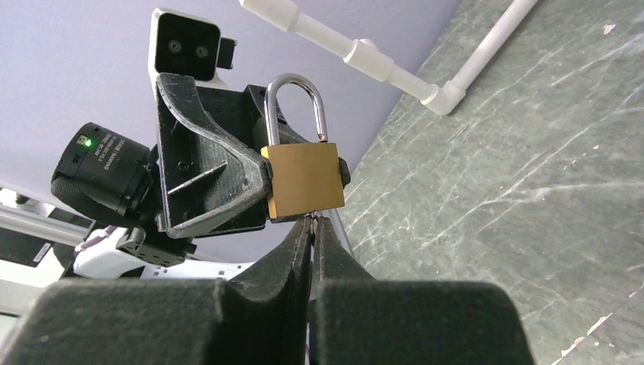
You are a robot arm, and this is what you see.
Which is further into the scene, the spot at 163,54 or the spot at 487,173?
=> The more distant is the spot at 487,173.
Give the depth of the spot at 393,124 relative to the camera.
=> It's about 649 millimetres away.
Estimate how far from the lens the spot at 194,110 is.
=> I'd say 189 millimetres.
